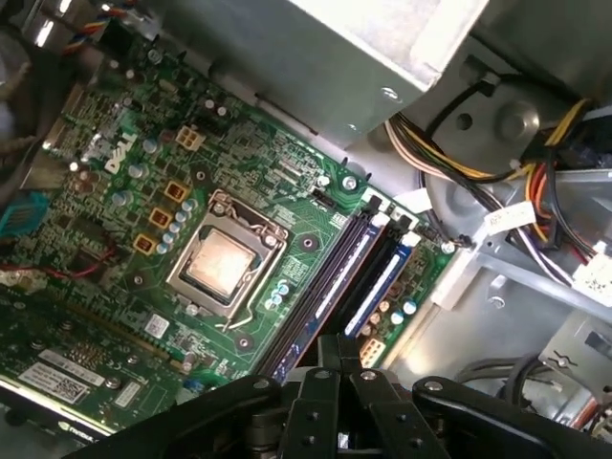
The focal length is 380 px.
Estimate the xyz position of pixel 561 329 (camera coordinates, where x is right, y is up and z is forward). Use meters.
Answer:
(0.134, -0.050, 0.196)

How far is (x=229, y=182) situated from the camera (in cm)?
22.3

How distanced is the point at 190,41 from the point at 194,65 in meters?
0.021

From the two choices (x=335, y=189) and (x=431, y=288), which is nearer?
(x=335, y=189)

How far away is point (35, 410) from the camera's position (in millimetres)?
165

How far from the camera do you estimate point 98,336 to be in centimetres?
21.3

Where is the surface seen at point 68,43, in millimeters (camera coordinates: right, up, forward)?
(-113, 90, 177)

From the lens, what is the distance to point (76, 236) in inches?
8.86

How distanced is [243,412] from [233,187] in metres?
0.147

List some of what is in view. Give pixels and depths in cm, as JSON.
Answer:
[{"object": "motherboard", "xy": [125, 240], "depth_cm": 22.6}, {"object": "silver CPU socket", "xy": [228, 265], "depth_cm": 22.5}]

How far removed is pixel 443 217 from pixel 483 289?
5.9 cm

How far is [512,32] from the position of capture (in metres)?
0.208

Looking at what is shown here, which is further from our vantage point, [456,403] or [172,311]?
[172,311]

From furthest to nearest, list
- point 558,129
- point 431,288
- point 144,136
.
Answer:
1. point 431,288
2. point 144,136
3. point 558,129

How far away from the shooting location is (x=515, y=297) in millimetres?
255

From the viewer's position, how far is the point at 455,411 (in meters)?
0.098

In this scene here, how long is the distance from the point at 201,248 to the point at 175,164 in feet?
0.167

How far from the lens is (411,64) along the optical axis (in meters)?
0.080
